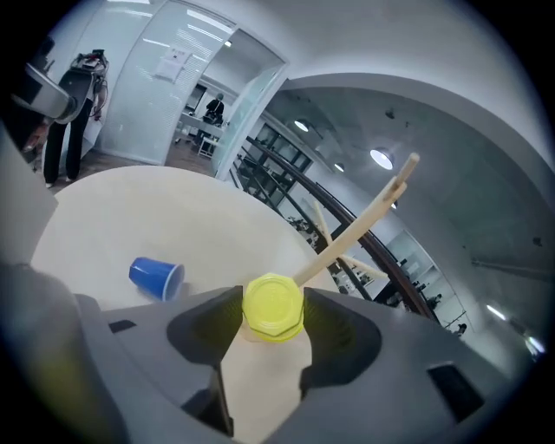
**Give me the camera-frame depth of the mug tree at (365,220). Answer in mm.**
Approx. 141 millimetres.

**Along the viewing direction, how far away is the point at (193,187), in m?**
Approx. 0.455 metres.

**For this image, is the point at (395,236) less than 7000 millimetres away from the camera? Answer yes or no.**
Yes.

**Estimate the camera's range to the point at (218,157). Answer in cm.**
Approx. 213.6 centimetres.

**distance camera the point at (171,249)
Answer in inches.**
Approx. 9.7 inches.

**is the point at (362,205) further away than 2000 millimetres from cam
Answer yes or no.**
Yes.

